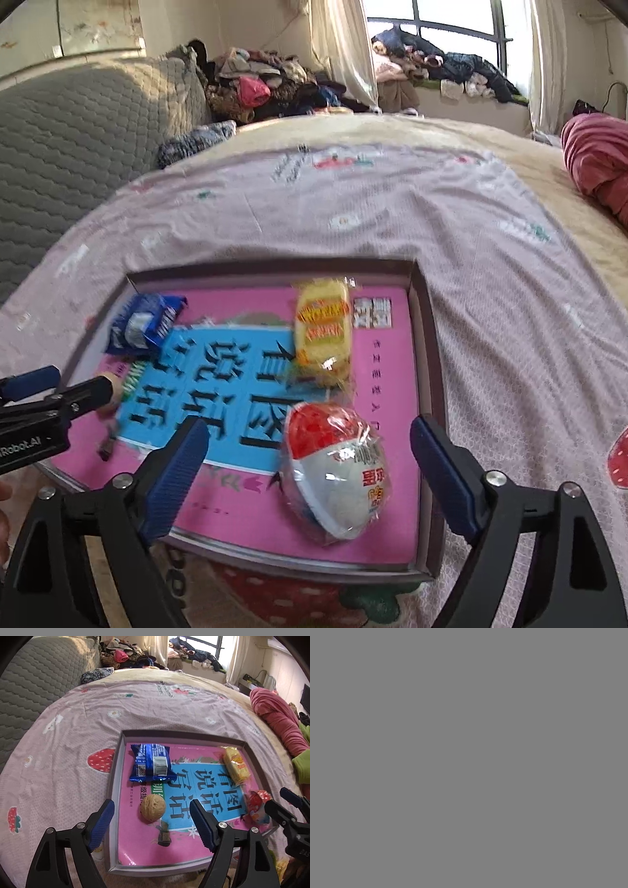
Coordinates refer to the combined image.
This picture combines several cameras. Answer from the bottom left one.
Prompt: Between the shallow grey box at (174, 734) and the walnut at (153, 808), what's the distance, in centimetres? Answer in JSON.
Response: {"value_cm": 15.4}

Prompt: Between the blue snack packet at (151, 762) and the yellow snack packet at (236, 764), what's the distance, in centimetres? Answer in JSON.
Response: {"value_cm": 16.4}

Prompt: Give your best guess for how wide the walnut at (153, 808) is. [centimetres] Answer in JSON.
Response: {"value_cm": 3.6}

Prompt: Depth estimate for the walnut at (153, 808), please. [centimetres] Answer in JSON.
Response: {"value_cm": 14.1}

